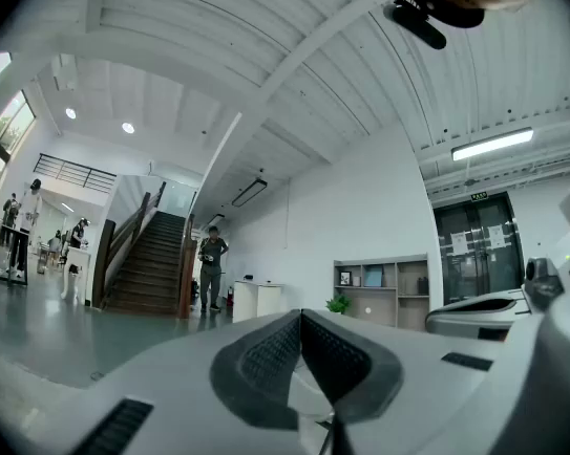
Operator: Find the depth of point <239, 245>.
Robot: 4.119 m.
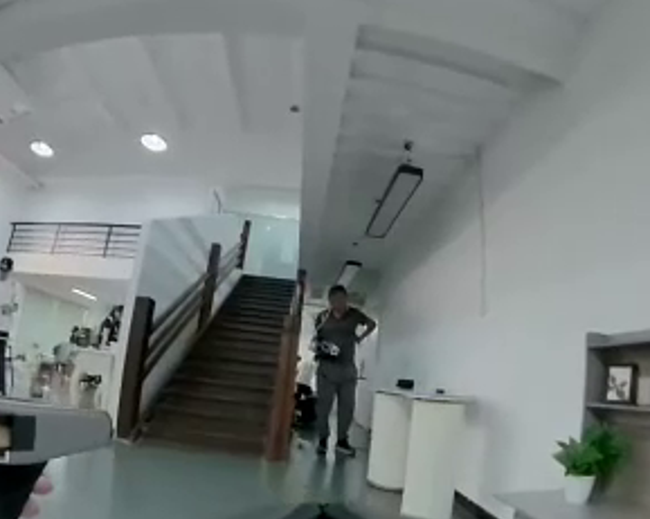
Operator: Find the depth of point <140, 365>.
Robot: 2.690 m.
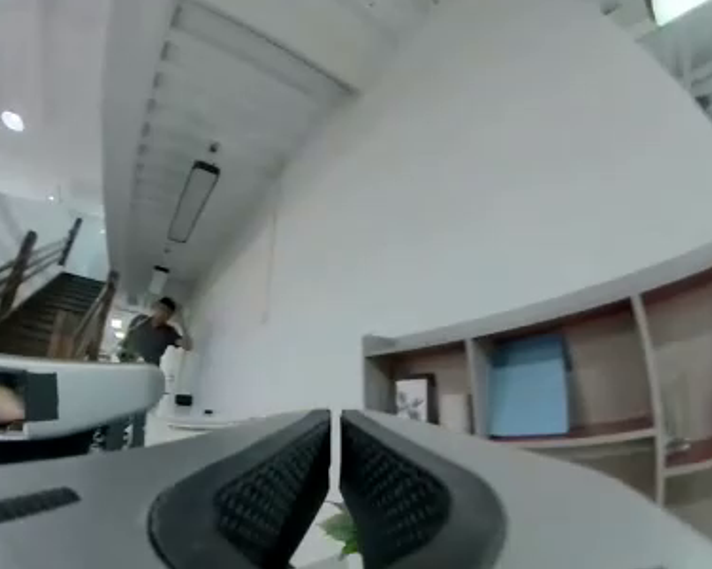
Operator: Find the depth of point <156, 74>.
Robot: 1.270 m.
